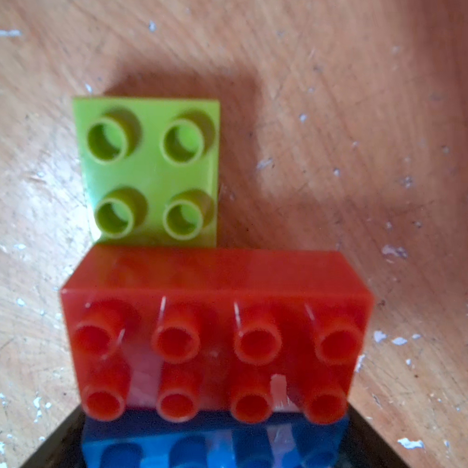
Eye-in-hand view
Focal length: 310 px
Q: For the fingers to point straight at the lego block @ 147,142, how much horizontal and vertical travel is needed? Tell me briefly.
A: Just 16 mm left and 74 mm up.
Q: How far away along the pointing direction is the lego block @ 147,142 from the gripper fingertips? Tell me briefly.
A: About 11 mm along the axis.
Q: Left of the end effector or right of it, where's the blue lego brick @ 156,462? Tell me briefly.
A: The answer is left.
